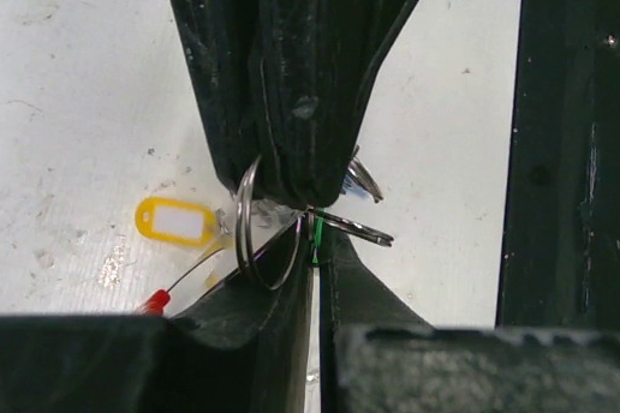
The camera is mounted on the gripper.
- What is the real-world size of the yellow tag at pixel column 178, row 222 at its longest?
- 4.5 centimeters
- Grasp planning: width of the yellow tag at pixel column 178, row 222?
- 2.3 centimeters
- How far from the camera would you say the yellow tag at pixel column 178, row 222 is?
- 28.4 centimeters
